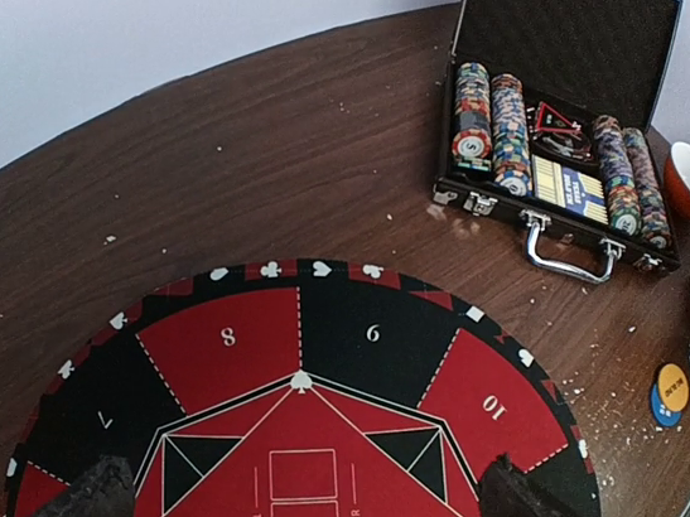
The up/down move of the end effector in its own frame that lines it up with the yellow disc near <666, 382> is 13.6 cm down.
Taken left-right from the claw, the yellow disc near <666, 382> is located 35.2 cm right.
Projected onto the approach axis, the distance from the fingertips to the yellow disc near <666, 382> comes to 16.9 cm.
